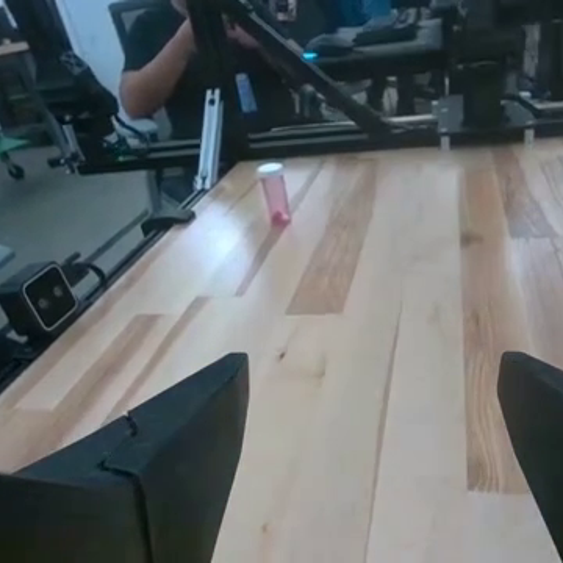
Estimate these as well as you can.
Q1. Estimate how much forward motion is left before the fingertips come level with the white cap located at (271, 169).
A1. 442 mm from the fingertips.

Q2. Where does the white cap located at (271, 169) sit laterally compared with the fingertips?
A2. Should be 71 mm left.

